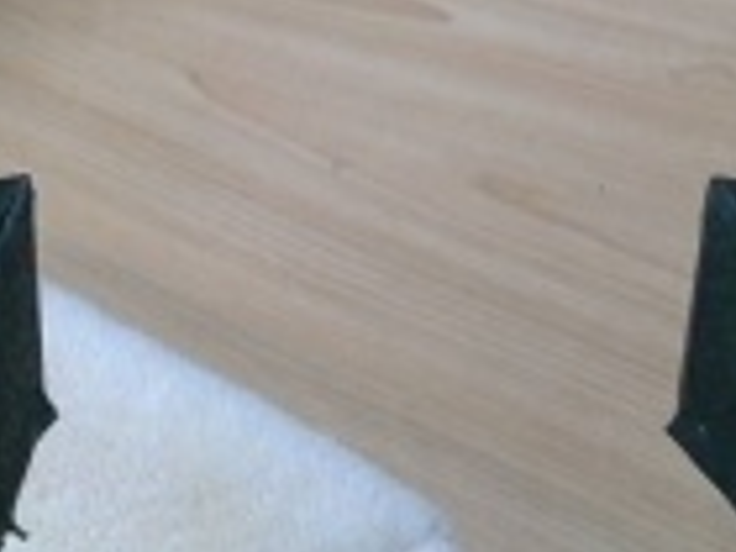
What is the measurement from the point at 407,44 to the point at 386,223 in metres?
0.07

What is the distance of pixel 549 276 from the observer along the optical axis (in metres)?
0.26

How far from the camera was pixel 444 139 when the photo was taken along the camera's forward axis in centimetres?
29.2

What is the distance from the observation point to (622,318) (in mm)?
255

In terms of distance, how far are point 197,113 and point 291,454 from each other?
5.88 inches

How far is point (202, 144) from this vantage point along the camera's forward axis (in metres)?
0.30

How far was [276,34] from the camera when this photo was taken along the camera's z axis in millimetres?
324

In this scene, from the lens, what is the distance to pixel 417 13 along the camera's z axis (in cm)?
32.5

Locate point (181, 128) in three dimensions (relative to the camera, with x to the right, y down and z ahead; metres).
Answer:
(-0.051, -0.040, 0.304)

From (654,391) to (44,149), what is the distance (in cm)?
16.9

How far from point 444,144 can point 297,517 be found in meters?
0.14

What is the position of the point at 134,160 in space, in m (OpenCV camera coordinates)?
(-0.062, -0.031, 0.298)

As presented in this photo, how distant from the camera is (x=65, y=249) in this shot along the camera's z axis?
28.0cm

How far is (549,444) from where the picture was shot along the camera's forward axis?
237 mm

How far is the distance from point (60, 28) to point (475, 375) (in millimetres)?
174

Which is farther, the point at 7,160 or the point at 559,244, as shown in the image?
the point at 7,160

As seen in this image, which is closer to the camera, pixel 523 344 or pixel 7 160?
pixel 523 344

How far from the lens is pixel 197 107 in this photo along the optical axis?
30.8cm

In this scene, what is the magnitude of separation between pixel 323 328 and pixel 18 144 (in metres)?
0.11

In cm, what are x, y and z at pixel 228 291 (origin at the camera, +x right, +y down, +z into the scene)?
(-3.3, 0.3, 26.8)
